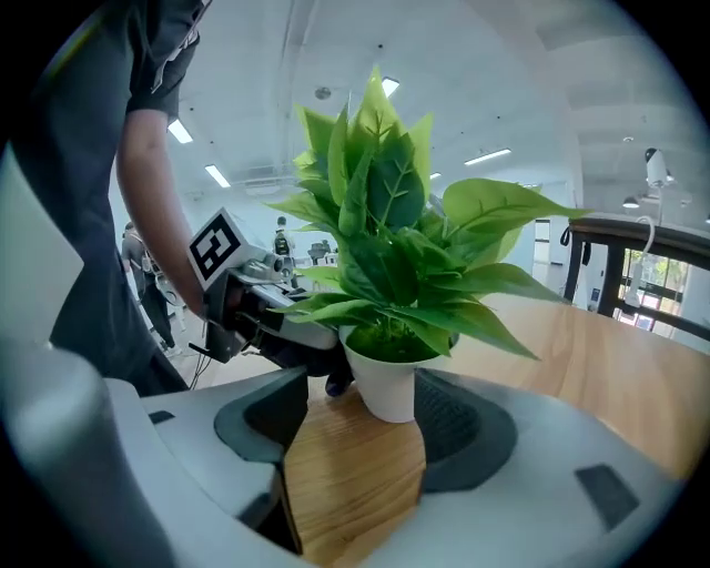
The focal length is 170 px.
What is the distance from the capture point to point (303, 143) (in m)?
3.052
